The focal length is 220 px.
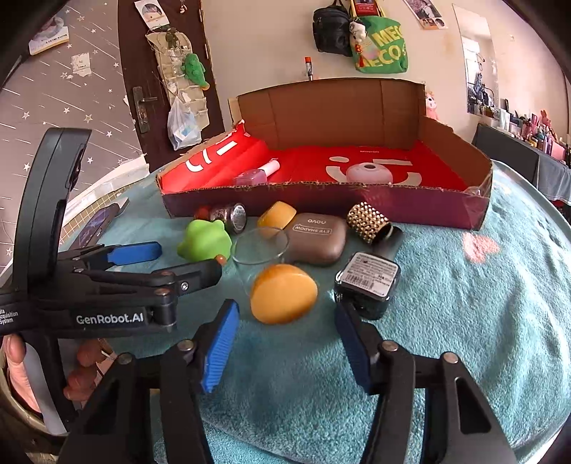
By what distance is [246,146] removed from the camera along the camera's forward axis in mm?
378

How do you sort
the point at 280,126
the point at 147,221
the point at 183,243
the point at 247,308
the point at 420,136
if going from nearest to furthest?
the point at 247,308, the point at 183,243, the point at 147,221, the point at 420,136, the point at 280,126

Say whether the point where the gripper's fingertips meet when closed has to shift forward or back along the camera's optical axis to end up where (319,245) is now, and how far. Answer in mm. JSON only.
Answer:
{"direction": "forward", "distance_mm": 21}

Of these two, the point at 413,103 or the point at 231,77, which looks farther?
the point at 231,77

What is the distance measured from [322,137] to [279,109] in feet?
0.331

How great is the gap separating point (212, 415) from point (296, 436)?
4.3 cm

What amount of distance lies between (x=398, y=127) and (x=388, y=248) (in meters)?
0.313

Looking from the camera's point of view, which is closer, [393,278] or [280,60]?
[393,278]

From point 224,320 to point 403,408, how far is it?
8.1cm

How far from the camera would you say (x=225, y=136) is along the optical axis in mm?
351

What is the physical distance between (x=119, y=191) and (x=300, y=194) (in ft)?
2.886

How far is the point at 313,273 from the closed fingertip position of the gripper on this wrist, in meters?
0.033

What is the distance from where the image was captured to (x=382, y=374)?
0.203 feet

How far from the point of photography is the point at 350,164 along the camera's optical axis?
1.004 feet

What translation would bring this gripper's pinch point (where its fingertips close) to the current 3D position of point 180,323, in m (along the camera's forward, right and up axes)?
(0.002, -0.074, -0.015)

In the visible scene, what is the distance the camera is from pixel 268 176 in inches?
11.64

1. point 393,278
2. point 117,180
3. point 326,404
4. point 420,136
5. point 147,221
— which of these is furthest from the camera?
point 117,180

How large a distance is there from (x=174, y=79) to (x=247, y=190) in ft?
4.060

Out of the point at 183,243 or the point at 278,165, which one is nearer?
the point at 183,243

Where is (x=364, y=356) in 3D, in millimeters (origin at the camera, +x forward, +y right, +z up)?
(70, 29, -40)

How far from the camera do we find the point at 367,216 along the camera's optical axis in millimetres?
157

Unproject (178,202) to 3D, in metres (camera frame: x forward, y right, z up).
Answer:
(0.232, -0.127, 0.054)

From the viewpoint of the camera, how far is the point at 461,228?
15.9 cm

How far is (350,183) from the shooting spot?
158 mm

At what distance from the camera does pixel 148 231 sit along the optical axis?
0.248 metres

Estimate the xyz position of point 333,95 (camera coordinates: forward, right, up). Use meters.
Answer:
(0.317, 0.085, 0.274)

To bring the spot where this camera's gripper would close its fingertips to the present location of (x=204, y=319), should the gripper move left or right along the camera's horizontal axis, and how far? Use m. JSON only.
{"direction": "left", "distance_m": 0.055}
